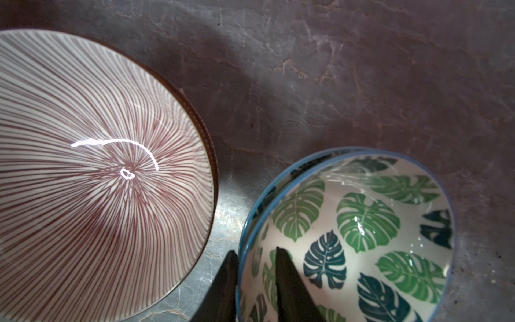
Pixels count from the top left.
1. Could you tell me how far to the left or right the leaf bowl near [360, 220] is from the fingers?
Just about 7.6 centimetres right.
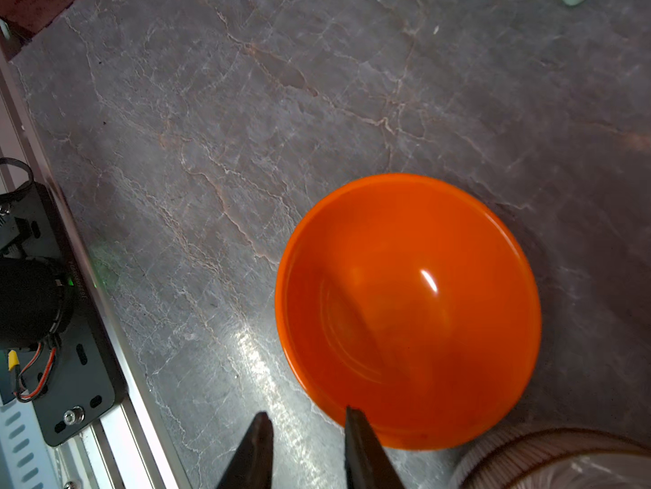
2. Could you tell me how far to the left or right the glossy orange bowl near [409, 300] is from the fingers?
Just about 5.7 centimetres right.
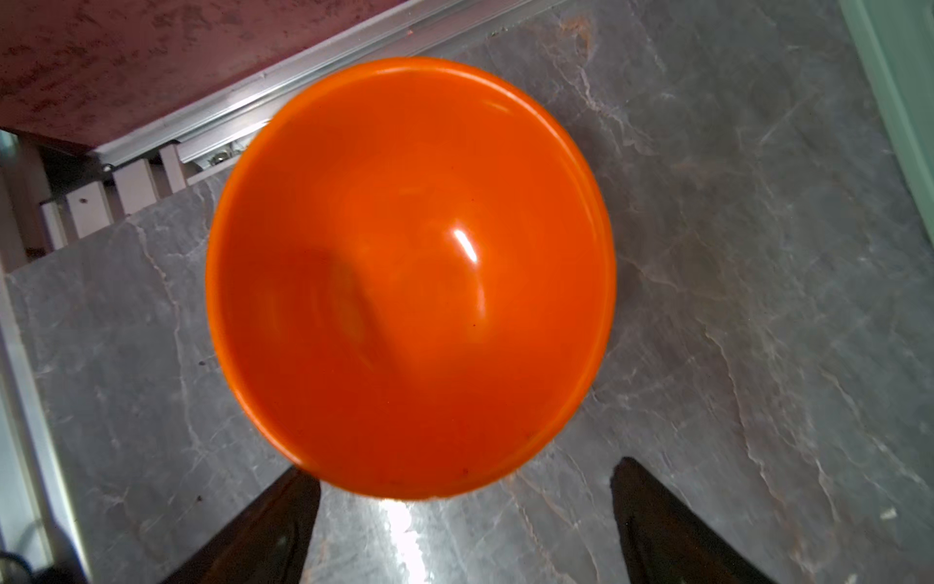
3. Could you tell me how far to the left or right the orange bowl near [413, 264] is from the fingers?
Just about 2.0 centimetres left.
